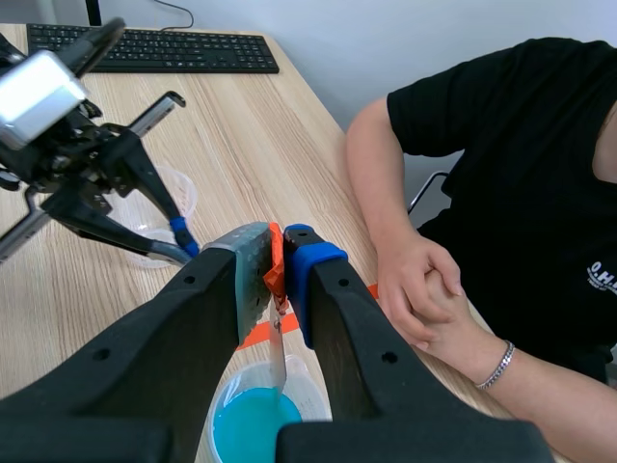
Input: Between point (500, 159) and point (133, 330), which is nearer the lens?
Output: point (133, 330)
Input: Compute the depth of point (556, 23) in camera coordinates.
Output: approximately 69.5 centimeters
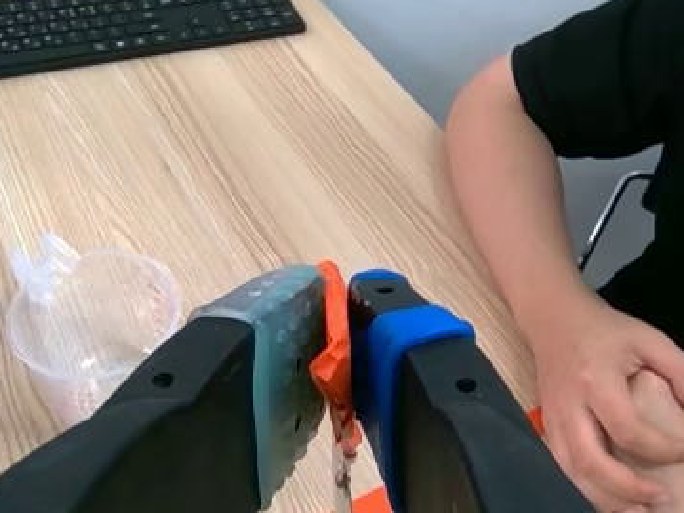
Input: Between point (14, 307) and point (94, 159), which is nearer the lens?
Output: point (14, 307)
Input: Compute the depth of point (389, 256) in camera coordinates.
Output: approximately 60.2 centimeters
